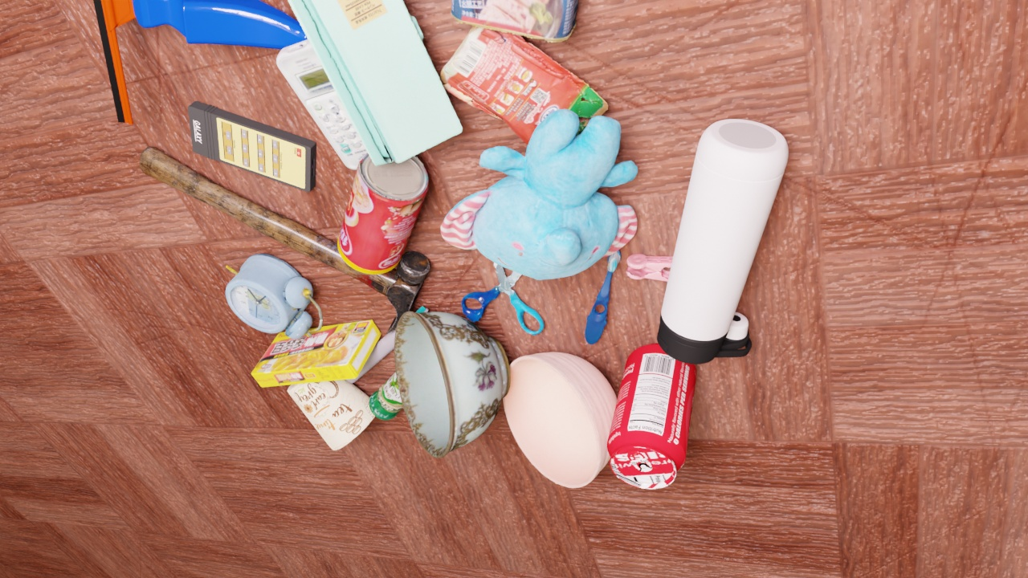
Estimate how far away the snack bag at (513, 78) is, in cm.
61.9
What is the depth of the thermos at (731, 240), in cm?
64.2
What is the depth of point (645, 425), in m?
0.701
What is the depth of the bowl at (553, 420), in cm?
80.6
